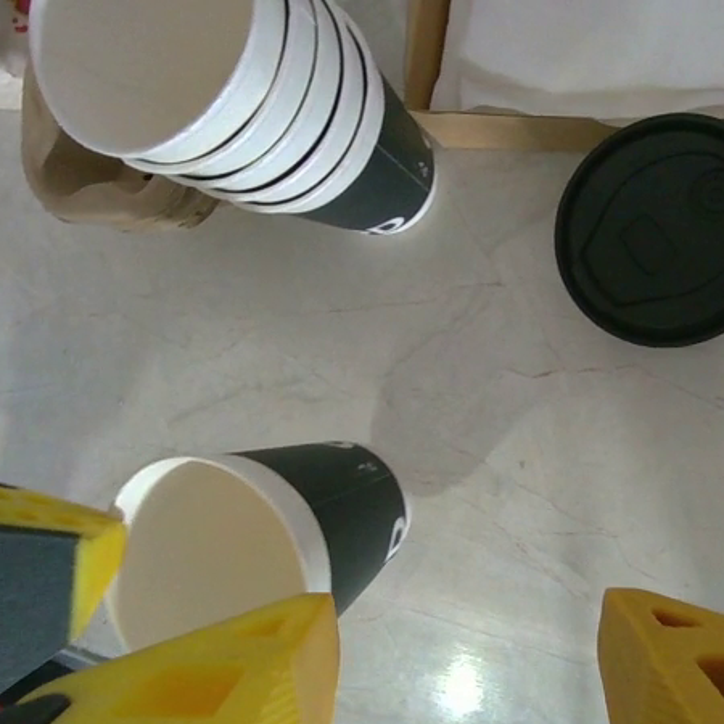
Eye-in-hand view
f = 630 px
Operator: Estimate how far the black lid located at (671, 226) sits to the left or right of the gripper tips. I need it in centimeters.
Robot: Maybe 7.8 cm right.
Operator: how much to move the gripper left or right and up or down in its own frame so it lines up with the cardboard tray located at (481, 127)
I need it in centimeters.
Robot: It's 1.0 cm right and 5.1 cm up.
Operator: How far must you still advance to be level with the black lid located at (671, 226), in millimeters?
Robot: Approximately 169 mm.
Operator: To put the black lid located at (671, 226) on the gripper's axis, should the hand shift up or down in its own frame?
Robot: The gripper should go up.
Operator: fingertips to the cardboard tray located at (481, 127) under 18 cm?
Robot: no
